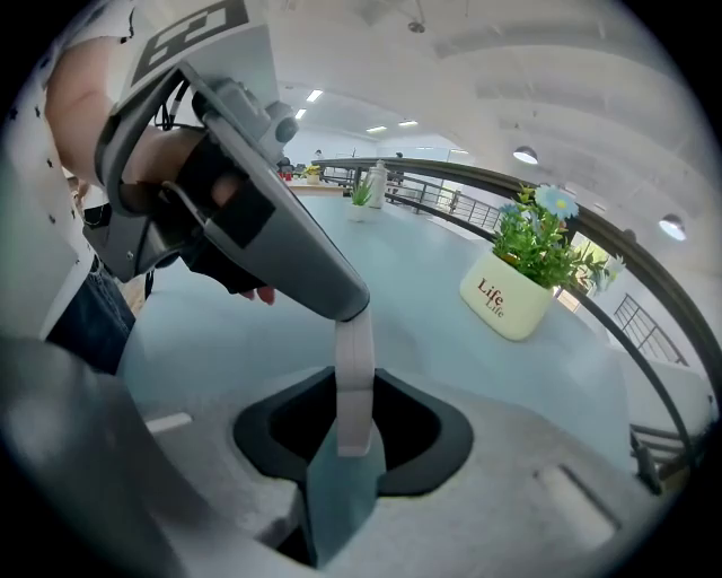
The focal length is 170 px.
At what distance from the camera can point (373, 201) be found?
2.186 feet

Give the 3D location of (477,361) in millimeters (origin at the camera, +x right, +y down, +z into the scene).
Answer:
(122, 77, 145)

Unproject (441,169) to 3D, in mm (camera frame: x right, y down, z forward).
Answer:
(371, -512, 630)

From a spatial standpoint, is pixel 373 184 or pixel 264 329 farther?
pixel 373 184

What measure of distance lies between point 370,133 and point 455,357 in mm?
6050

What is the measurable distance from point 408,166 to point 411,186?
3509 mm

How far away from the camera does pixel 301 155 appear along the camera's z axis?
4.11m

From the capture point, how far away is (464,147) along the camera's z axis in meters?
3.00

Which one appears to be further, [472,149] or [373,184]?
[472,149]

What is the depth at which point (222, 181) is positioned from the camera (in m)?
0.04

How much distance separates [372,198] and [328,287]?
27.35 inches

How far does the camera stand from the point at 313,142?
13.142 feet

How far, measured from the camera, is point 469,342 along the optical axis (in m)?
0.16

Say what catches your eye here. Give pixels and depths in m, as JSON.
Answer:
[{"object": "narrow white tape measure", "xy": [354, 371], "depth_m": 0.092}]

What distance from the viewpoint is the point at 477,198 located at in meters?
3.97

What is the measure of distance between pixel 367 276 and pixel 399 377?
6.63 inches

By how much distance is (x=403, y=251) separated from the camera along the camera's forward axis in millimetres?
339

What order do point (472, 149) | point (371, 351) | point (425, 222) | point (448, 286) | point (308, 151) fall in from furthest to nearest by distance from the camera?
point (308, 151) → point (472, 149) → point (425, 222) → point (448, 286) → point (371, 351)
